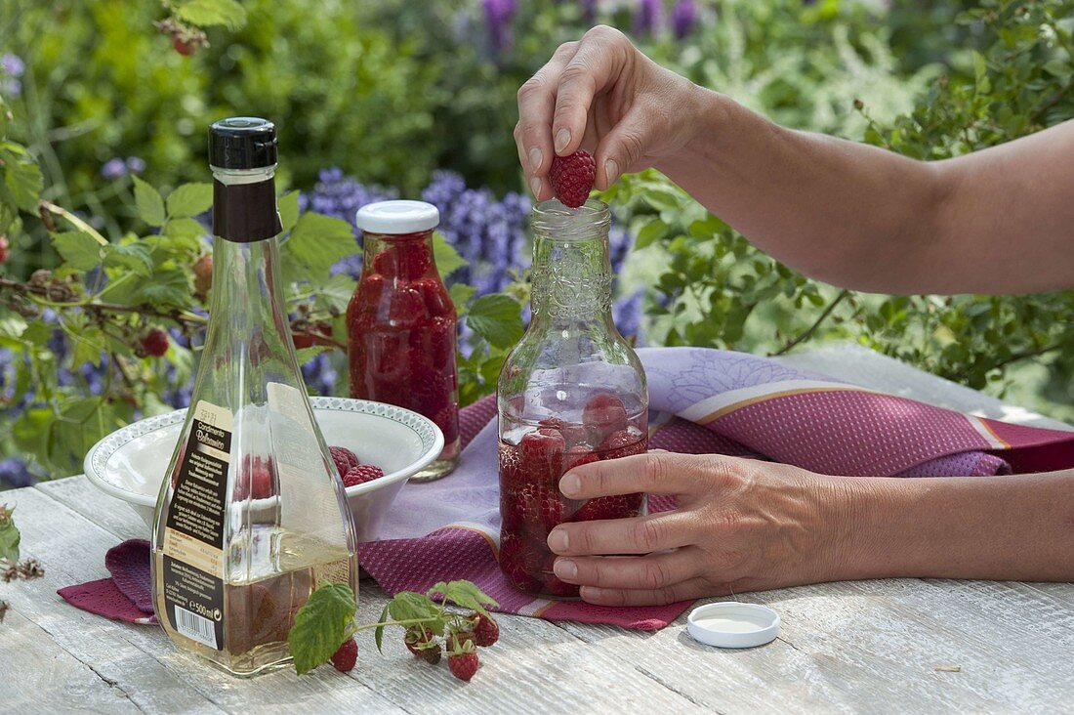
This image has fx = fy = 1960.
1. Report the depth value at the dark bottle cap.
About 36 inches
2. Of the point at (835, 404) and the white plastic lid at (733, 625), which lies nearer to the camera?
The white plastic lid at (733, 625)
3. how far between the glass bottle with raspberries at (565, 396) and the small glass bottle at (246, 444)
About 8 inches
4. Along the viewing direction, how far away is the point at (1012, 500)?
About 44 inches
